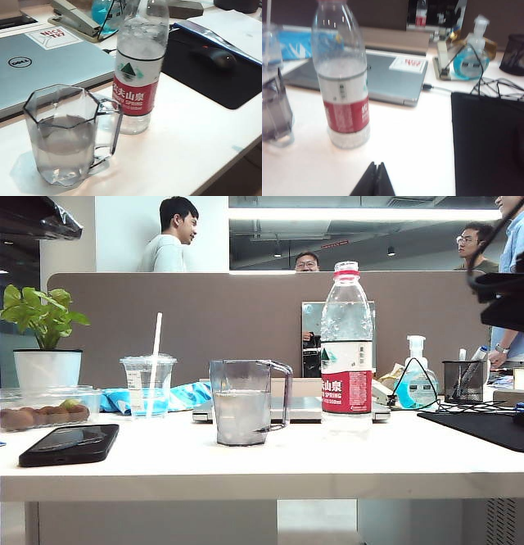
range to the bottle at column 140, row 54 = 14.8 inches
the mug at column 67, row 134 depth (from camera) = 11.7 inches
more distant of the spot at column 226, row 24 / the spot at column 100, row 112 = The spot at column 226, row 24
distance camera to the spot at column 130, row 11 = 14.3 inches
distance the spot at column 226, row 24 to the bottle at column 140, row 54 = 21.8 inches
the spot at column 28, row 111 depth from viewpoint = 11.8 inches
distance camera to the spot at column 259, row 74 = 25.5 inches
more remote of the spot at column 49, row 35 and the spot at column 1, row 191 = The spot at column 49, row 35
